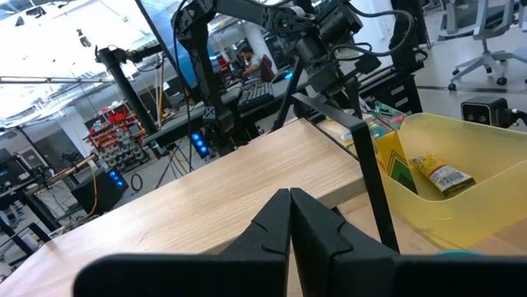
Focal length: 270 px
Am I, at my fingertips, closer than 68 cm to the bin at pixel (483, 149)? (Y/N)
Y.
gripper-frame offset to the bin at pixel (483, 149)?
Right 23.4 cm, then down 4.5 cm, then forward 18.4 cm.
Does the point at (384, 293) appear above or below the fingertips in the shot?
Below.
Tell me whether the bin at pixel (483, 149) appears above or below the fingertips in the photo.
Above.
